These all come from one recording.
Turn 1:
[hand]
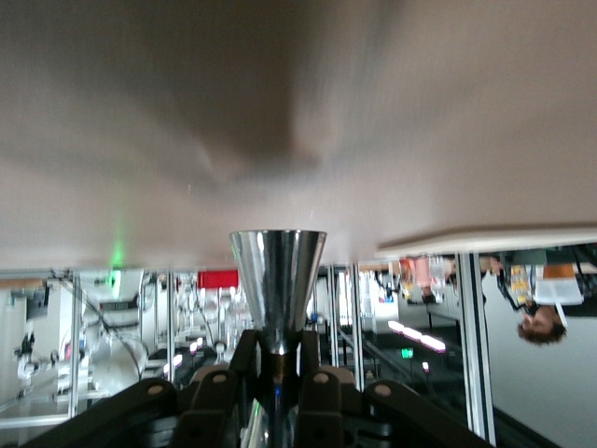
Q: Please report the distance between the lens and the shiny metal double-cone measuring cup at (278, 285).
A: 134 millimetres.
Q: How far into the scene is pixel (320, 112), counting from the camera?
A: 92 millimetres.
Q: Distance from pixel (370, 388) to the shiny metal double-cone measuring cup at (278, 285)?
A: 47 millimetres.
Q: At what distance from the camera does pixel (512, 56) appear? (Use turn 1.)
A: 71 millimetres.
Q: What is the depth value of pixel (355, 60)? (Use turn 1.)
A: 70 millimetres.
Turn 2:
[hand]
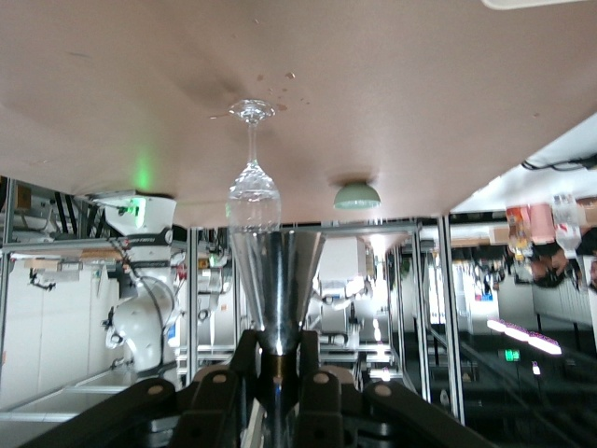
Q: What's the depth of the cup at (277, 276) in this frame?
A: 136 millimetres.
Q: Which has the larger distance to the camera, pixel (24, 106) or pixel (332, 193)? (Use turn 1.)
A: Pixel (332, 193).
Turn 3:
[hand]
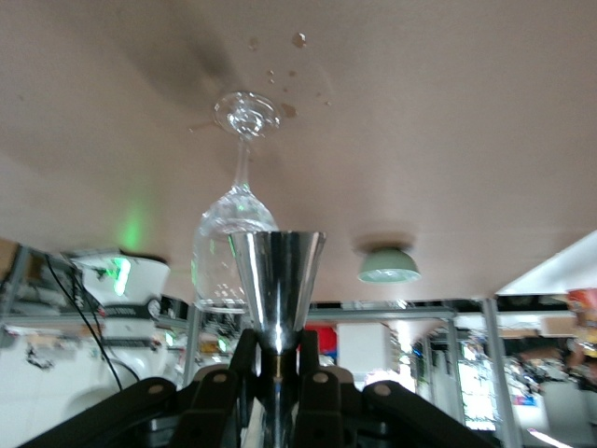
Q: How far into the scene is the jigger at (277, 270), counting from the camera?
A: 135 millimetres.
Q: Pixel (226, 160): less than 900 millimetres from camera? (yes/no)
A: Yes.
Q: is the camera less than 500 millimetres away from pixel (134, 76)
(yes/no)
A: Yes.
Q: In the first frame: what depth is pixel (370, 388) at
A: 112 millimetres.
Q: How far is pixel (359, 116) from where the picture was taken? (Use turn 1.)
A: 96 millimetres.
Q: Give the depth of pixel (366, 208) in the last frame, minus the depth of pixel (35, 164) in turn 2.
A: -144 millimetres.
